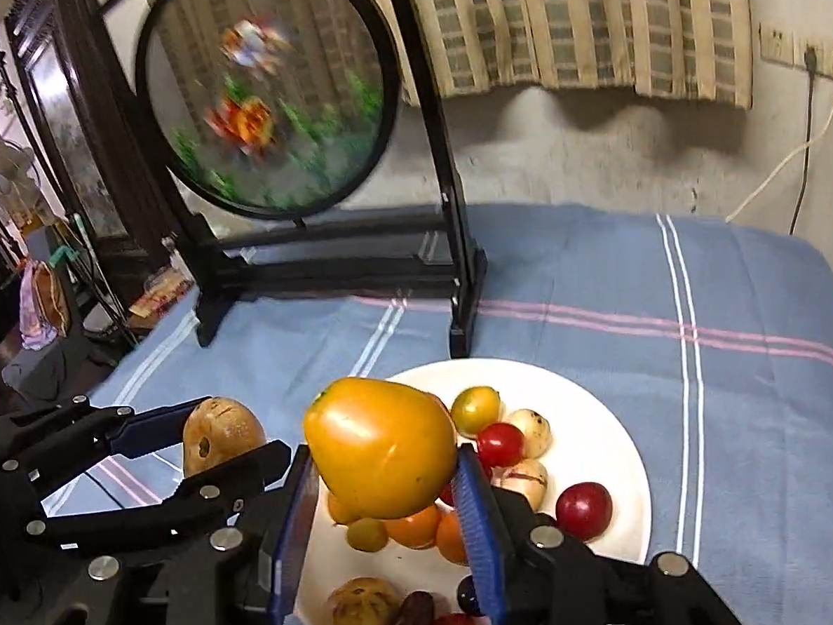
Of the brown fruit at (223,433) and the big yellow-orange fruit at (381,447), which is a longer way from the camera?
The brown fruit.
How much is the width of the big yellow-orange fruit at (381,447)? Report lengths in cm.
About 3.7 centimetres.
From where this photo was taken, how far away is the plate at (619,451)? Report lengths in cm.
About 26.2 centimetres.
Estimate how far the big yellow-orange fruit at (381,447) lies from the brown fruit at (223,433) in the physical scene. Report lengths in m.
About 0.091 metres.
